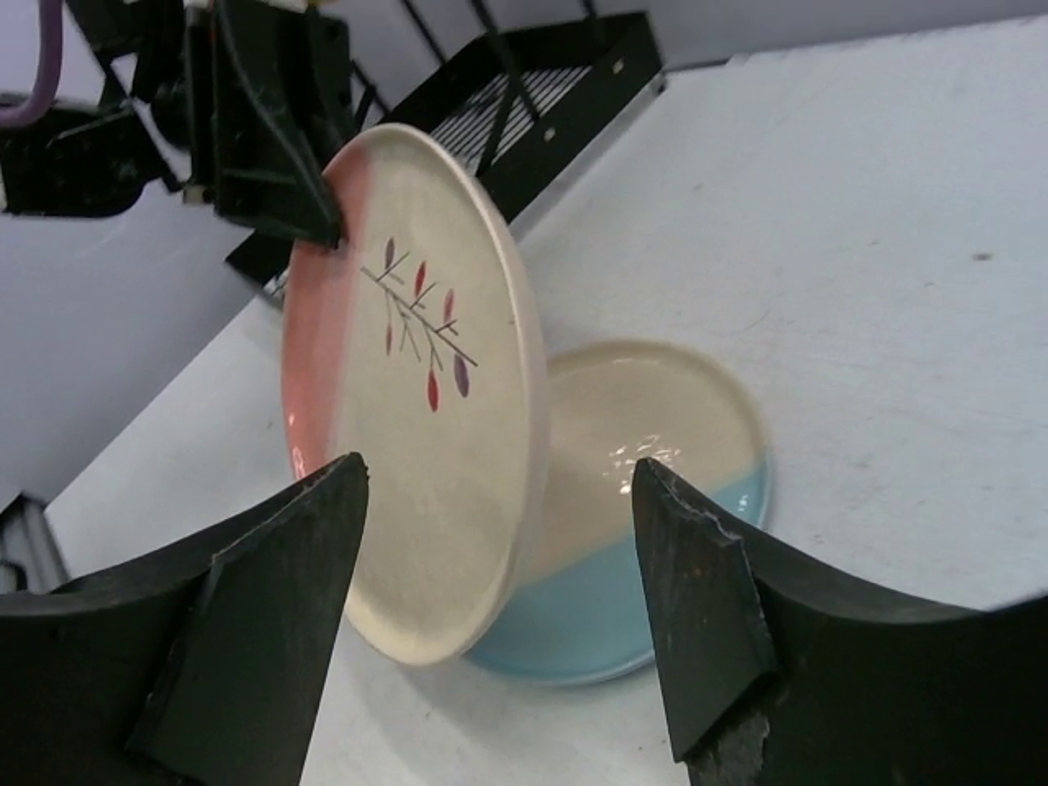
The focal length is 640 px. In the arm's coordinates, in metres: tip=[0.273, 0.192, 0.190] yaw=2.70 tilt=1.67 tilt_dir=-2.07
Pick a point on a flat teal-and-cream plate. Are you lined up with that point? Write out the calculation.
Flat teal-and-cream plate: pixel (577, 614)
Where the gripper would land if it went straight down: (704, 719)
Error right in the image ≈ -0.049 m
Error up in the image ≈ 0.052 m
Image right, in the arm's axes = (cos(yaw), sin(yaw)) = (cos(2.70), sin(2.70)) = (-0.904, 0.427)
Image up, in the arm's axes = (-sin(yaw), cos(yaw)) = (-0.427, -0.904)
Move = error right · image right + error up · image up = -0.049 · (-0.904, 0.427) + 0.052 · (-0.427, -0.904) = (0.022, -0.068) m
New position = tip + move = (0.273, 0.192) + (0.022, -0.068) = (0.295, 0.124) m
Length of the move = √(0.022² + (-0.068)²) = 0.071 m
Lined up (within 0.02 m)? 0.071 ≥ 0.02, so no
